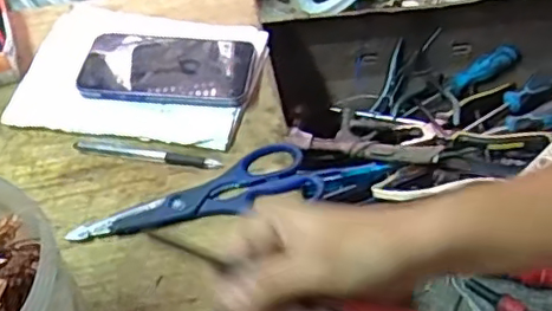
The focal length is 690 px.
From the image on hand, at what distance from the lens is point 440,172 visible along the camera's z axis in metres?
0.848

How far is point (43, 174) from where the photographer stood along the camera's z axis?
631mm

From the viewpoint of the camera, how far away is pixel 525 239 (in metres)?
0.378

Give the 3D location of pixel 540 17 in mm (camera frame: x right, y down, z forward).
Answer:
(363, -189, 907)

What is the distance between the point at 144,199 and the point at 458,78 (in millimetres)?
490

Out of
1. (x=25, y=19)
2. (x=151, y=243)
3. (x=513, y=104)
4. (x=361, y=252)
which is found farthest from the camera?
(x=513, y=104)

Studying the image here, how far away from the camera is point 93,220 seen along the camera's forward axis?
59.9 cm

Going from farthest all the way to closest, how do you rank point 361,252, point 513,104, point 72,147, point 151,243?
point 513,104 > point 72,147 > point 151,243 > point 361,252

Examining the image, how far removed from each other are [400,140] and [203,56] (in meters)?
0.294

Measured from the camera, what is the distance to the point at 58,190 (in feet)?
2.035

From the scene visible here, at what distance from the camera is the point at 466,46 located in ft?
3.060

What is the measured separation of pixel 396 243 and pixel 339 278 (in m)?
0.035

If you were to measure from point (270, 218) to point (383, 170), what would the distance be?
0.491m

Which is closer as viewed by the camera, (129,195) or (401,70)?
(129,195)

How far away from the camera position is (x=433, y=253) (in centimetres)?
36.2

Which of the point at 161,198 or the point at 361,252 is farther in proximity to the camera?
the point at 161,198

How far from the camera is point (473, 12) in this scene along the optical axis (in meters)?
0.881

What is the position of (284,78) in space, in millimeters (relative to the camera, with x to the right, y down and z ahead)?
(11, -101, 905)

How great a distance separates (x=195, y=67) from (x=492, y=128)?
1.335 ft

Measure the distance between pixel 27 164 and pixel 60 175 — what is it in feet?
0.110

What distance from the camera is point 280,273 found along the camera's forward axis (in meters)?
0.336

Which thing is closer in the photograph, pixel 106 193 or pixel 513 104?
pixel 106 193

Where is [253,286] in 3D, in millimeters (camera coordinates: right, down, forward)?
(-10, 62, 332)
